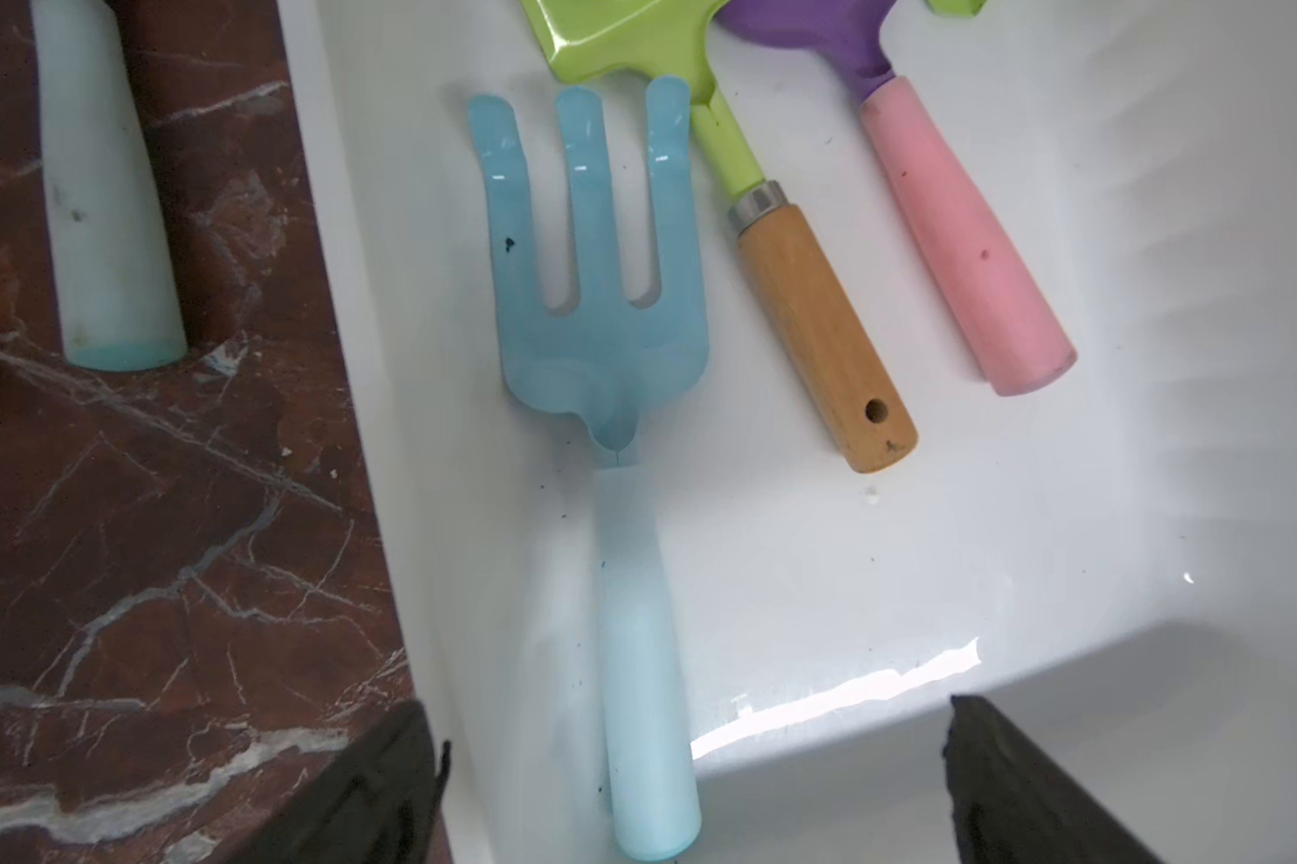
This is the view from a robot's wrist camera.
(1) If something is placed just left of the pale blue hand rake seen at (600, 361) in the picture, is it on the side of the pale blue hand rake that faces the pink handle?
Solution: no
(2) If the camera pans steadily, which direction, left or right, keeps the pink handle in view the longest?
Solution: right
